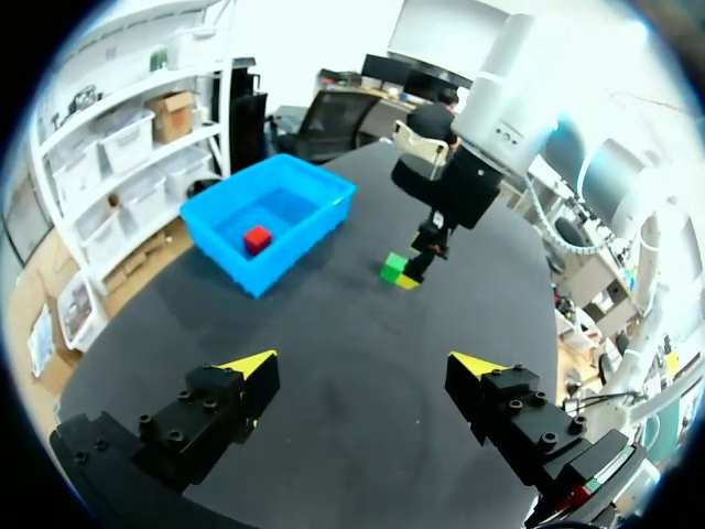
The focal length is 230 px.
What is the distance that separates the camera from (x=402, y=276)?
0.944 feet

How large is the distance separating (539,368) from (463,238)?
1.054 ft

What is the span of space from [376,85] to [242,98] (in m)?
2.038

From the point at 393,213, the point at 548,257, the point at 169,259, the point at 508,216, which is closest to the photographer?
the point at 393,213

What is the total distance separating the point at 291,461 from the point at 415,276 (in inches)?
9.86

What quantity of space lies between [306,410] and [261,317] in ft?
0.394

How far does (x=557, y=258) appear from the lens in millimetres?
1208

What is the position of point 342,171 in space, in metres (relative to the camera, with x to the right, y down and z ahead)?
(-0.050, -0.242, 0.535)

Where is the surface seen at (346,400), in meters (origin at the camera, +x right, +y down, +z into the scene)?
(-0.017, 0.140, 0.222)

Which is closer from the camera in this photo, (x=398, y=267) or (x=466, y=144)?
(x=466, y=144)

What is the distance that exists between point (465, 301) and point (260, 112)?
1751 mm

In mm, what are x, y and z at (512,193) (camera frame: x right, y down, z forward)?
(1909, -972, 2395)

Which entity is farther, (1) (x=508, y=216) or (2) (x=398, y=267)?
(1) (x=508, y=216)

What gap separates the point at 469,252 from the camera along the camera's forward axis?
455 millimetres

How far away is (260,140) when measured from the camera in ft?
4.800

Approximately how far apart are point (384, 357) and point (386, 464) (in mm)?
132

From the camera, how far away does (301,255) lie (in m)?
0.327

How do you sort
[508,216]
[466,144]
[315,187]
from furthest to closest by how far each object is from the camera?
1. [508,216]
2. [315,187]
3. [466,144]

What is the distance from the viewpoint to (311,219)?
0.286 meters

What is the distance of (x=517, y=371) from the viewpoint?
70 millimetres

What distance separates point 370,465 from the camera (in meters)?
0.179

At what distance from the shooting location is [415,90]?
2.121 meters

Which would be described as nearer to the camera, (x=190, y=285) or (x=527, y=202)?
(x=190, y=285)
